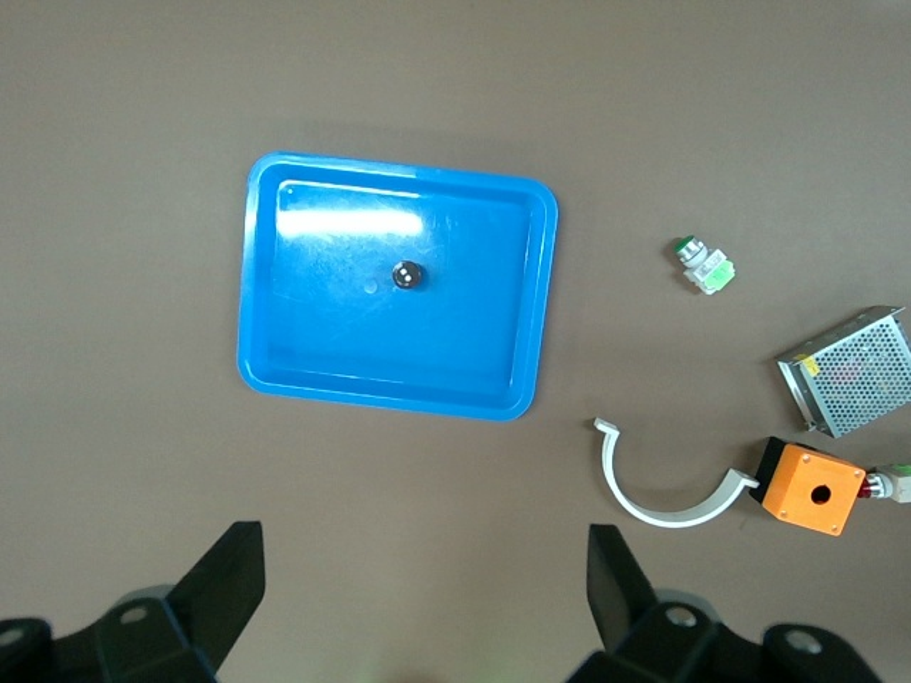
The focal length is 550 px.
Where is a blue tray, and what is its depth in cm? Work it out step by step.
Location: (271, 356)
Edges: (242, 268), (547, 304)
Size in the image = sqrt((547 - 242)^2 + (304 - 268)^2) = 307 px
Real size ≈ 33.5 cm
Distance from the camera = focal length * real size / size in the image = 550 * 33.5 / 307 = 60.0 cm
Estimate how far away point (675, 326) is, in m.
0.62
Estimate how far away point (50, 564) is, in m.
0.68
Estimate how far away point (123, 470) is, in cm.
66.5
